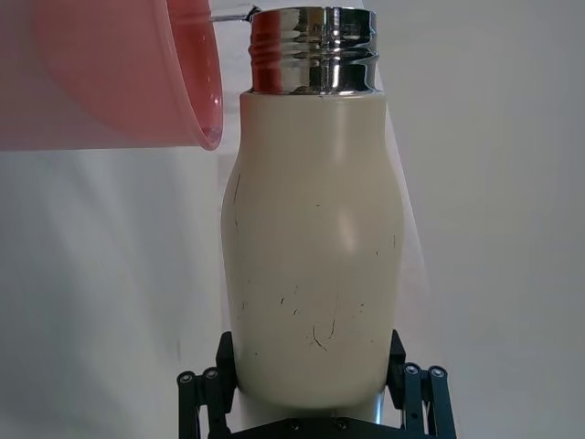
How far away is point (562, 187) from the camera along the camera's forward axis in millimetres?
589

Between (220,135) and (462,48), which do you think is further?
(462,48)

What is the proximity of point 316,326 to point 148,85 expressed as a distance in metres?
0.092

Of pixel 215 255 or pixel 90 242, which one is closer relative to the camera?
pixel 90 242

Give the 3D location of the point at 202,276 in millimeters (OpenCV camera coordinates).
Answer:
(-104, 58, 404)

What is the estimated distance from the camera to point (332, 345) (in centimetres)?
13.1

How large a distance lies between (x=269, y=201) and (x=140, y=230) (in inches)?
6.85

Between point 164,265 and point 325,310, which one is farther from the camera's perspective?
point 164,265

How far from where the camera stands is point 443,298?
24.12 inches

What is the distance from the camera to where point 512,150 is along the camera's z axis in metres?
0.602

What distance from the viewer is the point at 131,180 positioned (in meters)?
0.249

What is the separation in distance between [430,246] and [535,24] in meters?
0.408

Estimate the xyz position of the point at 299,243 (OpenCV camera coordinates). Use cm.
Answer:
(0.1, 0.6, 11.6)

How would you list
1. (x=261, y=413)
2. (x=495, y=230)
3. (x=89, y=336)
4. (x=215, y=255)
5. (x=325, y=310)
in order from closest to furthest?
(x=325, y=310), (x=261, y=413), (x=89, y=336), (x=215, y=255), (x=495, y=230)

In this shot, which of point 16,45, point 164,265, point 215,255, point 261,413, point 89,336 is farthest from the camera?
point 215,255

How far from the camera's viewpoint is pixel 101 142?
0.111 meters

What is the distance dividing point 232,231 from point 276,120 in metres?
0.042

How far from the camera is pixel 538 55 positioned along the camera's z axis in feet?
1.954

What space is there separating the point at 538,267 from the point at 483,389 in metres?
0.229

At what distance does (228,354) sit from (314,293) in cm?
6.0

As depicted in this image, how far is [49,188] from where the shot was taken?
0.526 ft

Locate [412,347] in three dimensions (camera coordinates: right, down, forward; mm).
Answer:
(164, 170, 501)

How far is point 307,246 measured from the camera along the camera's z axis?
0.379ft
